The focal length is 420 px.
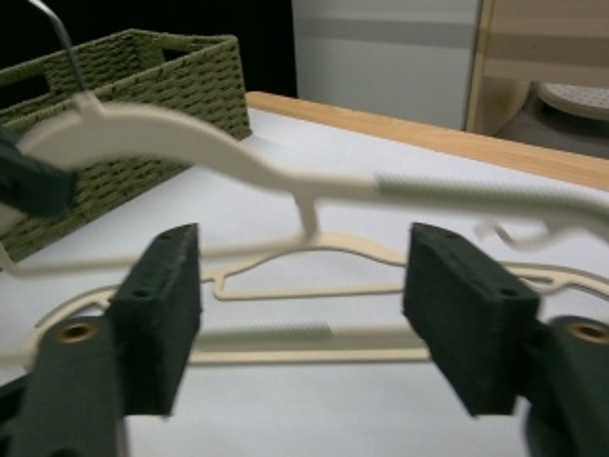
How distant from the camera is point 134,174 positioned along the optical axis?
0.431m

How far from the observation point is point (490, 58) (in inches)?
54.13

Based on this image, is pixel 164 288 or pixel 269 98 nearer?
pixel 164 288

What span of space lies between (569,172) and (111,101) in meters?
0.458

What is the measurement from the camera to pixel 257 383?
24.9cm

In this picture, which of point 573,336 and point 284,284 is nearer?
point 573,336

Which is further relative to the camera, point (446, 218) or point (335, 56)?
point (335, 56)

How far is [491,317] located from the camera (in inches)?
2.85

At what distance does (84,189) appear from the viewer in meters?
0.396

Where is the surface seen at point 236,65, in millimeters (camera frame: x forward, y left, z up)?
(485, 81, 193)

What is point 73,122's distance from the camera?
15.5 cm

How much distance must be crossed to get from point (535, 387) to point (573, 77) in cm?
148.1

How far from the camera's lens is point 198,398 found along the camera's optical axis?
0.799 ft

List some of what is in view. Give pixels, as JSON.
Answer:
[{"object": "raised hanger", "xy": [246, 158]}]

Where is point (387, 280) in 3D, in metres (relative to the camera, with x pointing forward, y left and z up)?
(0.308, -0.060, -0.038)

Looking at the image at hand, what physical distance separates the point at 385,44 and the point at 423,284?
62.43 inches

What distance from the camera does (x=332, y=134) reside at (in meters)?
0.514

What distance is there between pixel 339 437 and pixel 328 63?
5.418 ft
